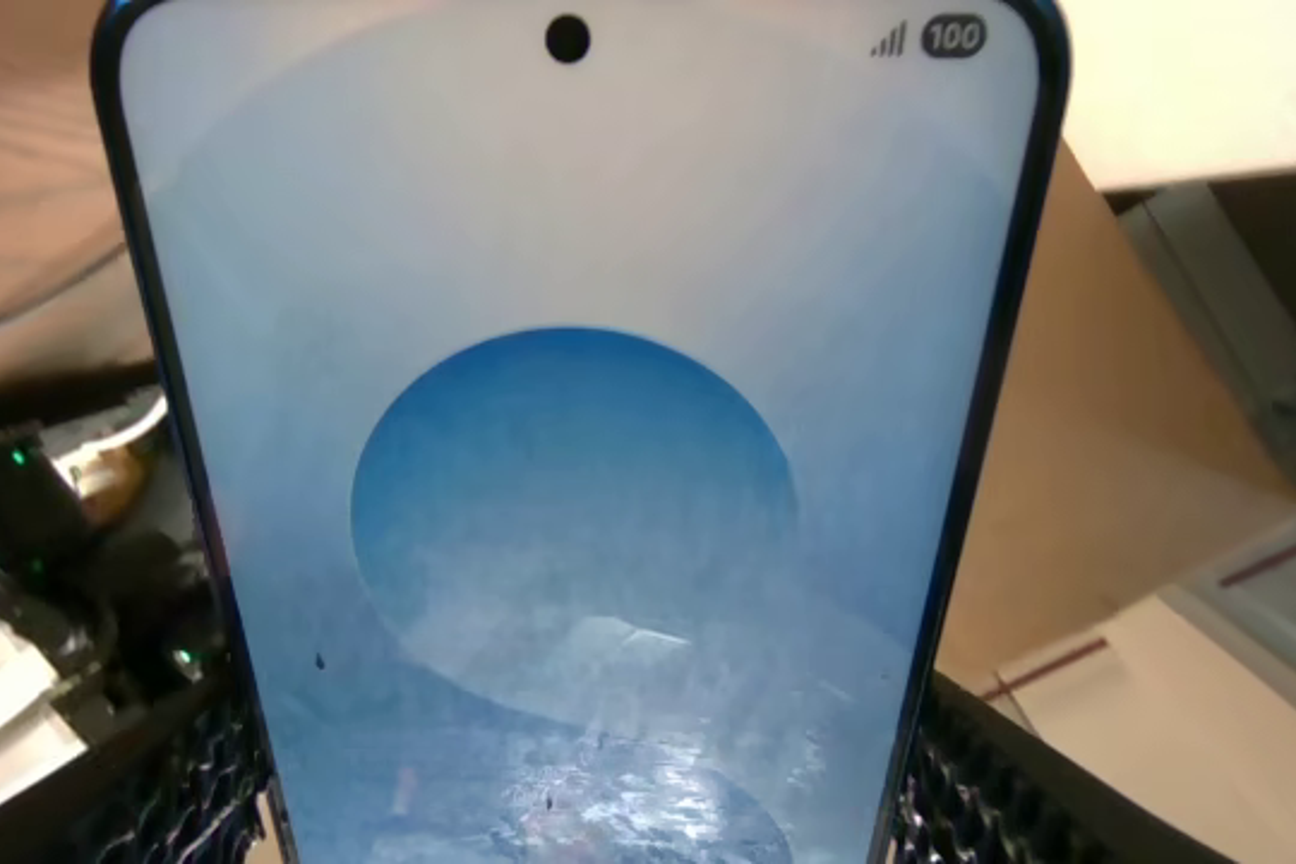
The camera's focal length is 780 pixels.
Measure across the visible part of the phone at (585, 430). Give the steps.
True size ~ 7.5 cm
Edge pixels: (176, 430), (987, 430)
Size in the image = 987 - 176 = 811 px
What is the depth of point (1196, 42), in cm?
54.1
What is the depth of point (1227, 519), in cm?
80.7
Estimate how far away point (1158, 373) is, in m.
0.797
